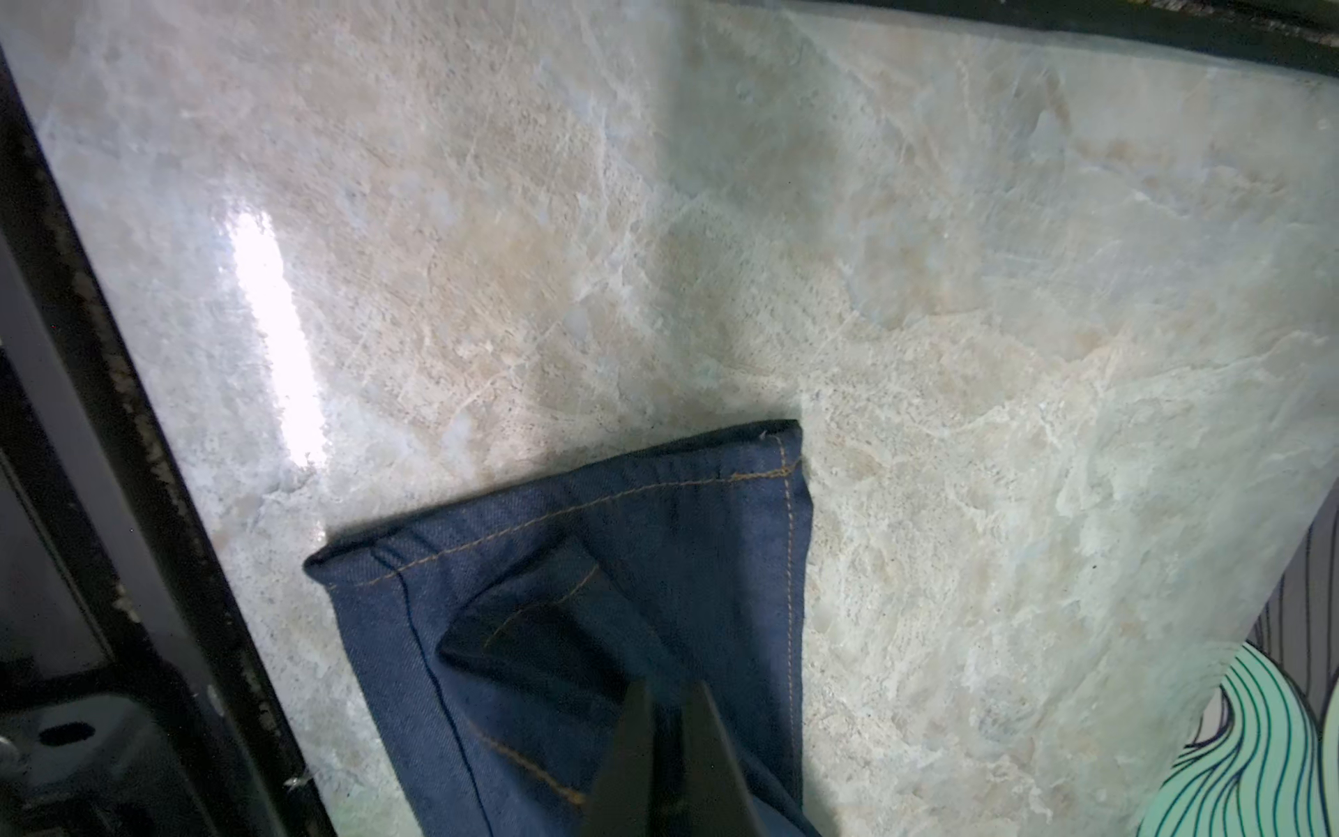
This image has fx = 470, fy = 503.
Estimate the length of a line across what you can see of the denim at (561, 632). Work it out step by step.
Real span ≈ 17.6 cm
Edges: (341, 635), (800, 629)
Span in pixels = √((800 - 341)² + (635 - 629)²) = 459 px
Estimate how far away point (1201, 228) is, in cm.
21.4
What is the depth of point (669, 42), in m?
0.122
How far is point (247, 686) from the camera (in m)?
0.145
